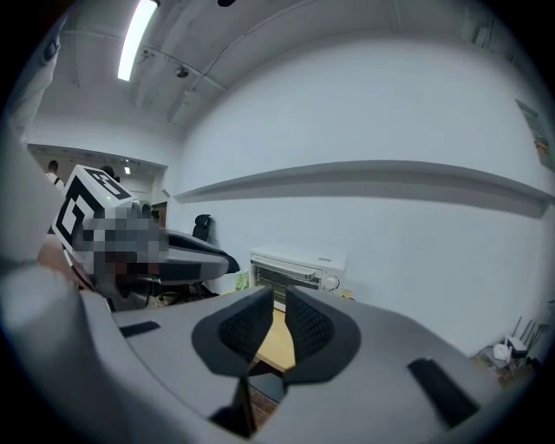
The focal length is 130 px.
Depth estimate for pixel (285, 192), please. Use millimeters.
Estimated at 1020 millimeters.
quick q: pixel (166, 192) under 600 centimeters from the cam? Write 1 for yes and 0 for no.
1
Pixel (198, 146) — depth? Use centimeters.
Roughly 177.5 centimeters from the viewpoint.
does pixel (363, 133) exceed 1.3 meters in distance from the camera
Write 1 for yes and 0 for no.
0
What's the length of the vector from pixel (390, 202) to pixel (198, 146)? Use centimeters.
They're about 255.5 centimeters apart.
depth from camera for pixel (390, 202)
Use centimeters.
I'd estimate 63.2 centimeters.
